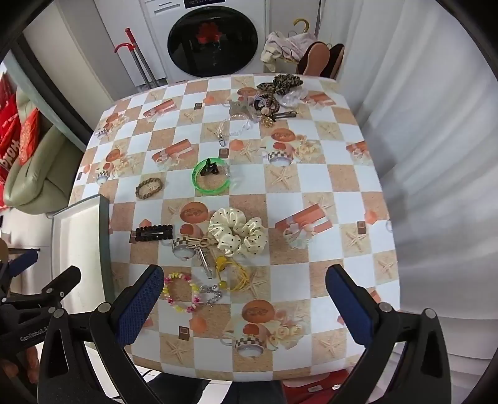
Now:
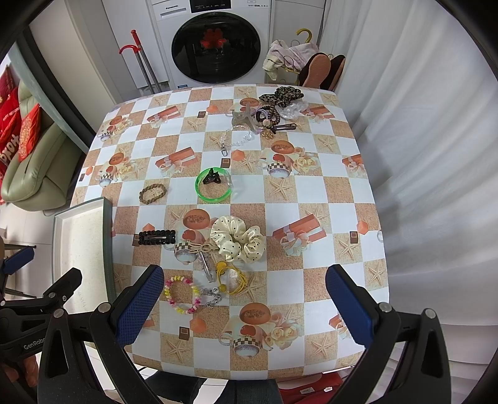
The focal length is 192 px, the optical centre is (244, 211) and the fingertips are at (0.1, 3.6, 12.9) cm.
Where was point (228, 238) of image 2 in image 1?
[227, 231]
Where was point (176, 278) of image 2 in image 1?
[174, 275]
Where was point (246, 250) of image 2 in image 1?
[246, 243]
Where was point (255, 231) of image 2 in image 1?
[255, 223]
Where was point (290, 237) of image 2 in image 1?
[294, 228]
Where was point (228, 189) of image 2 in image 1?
[227, 180]
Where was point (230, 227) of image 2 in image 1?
[229, 220]
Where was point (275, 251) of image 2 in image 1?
[279, 244]
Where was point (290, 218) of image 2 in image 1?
[293, 208]
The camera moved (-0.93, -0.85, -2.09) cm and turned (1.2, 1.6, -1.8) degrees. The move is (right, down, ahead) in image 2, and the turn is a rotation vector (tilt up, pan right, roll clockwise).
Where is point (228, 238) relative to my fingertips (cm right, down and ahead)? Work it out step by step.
In image 1: (227, 231)
Lens distortion: small
With the camera's turn undone = (227, 231) rotated by (-1.2, -1.6, 1.8) degrees = (221, 235)
Parallax in x = 221 − 228 = -7 px, too small to triangulate
Estimated depth ≈ 30.8 cm
Right of the camera ≈ -2.4 cm
Down from the camera ≈ 4.3 cm
From the fingertips = (right, down, depth) − fingertips = (-2.4, 4.3, 30.8) − (0.1, 3.6, 12.9) = (-2.5, 0.7, 17.9) cm
Between the fingers? no
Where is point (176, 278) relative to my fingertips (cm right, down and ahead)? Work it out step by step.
In image 1: (174, 275)
Lens distortion: small
With the camera's turn undone = (174, 275) rotated by (-1.2, -1.6, 1.8) degrees = (165, 278)
Parallax in x = 165 − 176 = -11 px
Pixels from centre = 165 − 244 = -79 px
Depth = (focal length × move right − pixels from centre × move ahead) ÷ parallax = (192 × (-0.93) − (-79) × (-2.09)) ÷ (-11) = (-178.56 − 165.11) ÷ (-11) = -343.67 ÷ (-11) = 31.2 cm
Right of the camera ≈ -12.1 cm
Down from the camera ≈ 11.8 cm
From the fingertips = (right, down, depth) − fingertips = (-12.1, 11.8, 31.2) − (0.1, 3.6, 12.9) = (-12.2, 8.2, 18.3) cm
Between the fingers? no
